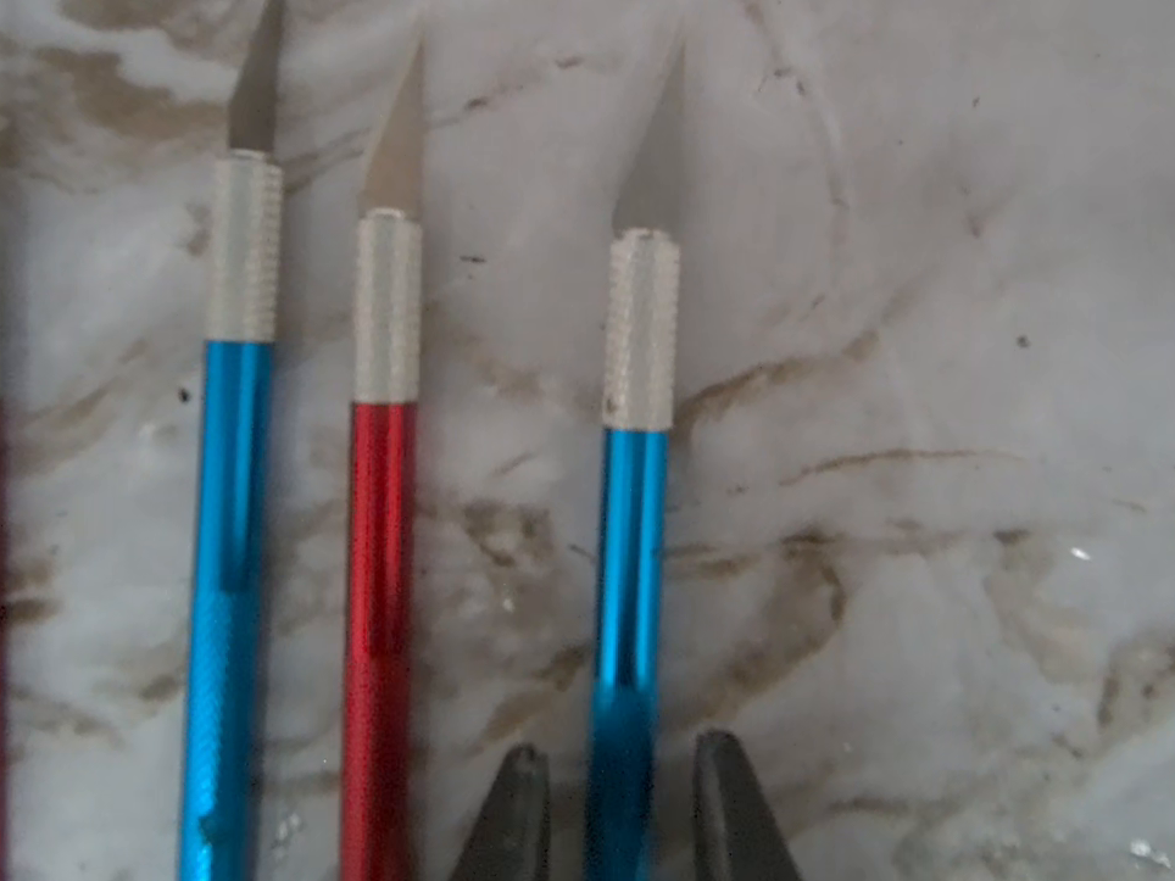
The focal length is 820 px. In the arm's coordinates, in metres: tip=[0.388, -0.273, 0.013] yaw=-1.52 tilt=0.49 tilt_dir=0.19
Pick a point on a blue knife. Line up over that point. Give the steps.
Blue knife: pixel (640, 525)
Going straight down, the gripper lands at: (608, 786)
Gap right in the image: about 0.003 m
Gap up in the image: about 0.029 m
Image right, in the arm's axes = (cos(yaw), sin(yaw)) = (cos(-1.52), sin(-1.52)) = (0.051, -0.999)
Image up, in the arm's axes = (-sin(yaw), cos(yaw)) = (0.999, 0.051)
Move = gap right * image right + gap up * image up = 0.003 * (0.051, -0.999) + 0.029 * (0.999, 0.051) = (0.029, -0.002) m
Target = tip + move = (0.388, -0.273) + (0.029, -0.002) = (0.417, -0.275) m
Distance to move = sqrt(0.029^2 + (-0.002)^2) = 0.029 m
Lined up to begin with (within 0.02 m)? 0.029 >= 0.02, so no
